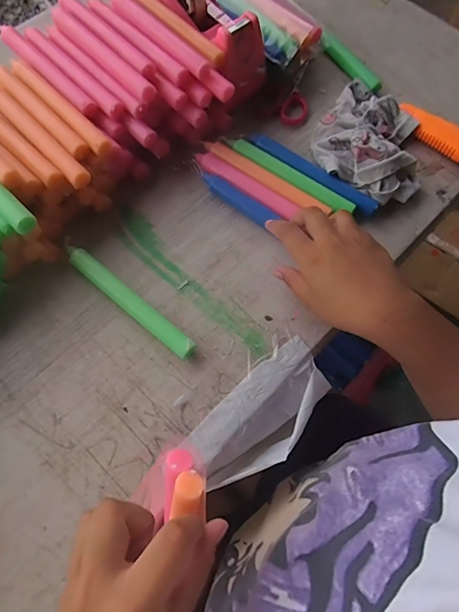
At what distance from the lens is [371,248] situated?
1.127 feet

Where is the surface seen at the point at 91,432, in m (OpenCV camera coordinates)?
(-0.122, 0.112, 0.363)

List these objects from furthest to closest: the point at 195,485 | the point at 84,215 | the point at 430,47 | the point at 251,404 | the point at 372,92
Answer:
1. the point at 430,47
2. the point at 372,92
3. the point at 84,215
4. the point at 251,404
5. the point at 195,485

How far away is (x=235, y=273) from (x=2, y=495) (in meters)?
0.287

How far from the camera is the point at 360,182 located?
440mm

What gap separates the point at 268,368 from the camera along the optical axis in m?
0.387

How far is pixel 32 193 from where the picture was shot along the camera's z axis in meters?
0.390

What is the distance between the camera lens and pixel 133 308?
392 millimetres

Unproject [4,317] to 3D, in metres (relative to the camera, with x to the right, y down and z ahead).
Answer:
(-0.221, 0.011, 0.403)

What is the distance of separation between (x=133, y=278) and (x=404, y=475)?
0.295 meters

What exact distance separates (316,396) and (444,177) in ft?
0.972

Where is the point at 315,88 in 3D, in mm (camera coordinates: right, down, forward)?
(109, -276, 521)

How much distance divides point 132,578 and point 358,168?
0.411 m

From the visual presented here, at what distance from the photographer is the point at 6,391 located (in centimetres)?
37.6

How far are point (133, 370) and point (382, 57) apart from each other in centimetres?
51.4

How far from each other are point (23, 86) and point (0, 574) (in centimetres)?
45.5

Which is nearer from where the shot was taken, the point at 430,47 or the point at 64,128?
the point at 64,128

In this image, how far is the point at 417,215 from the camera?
0.453 m

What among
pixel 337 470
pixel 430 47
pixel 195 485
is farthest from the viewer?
pixel 430 47

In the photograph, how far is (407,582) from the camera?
0.203 m

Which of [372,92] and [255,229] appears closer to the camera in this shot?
[255,229]

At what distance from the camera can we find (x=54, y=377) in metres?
0.381

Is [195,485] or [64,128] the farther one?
[64,128]
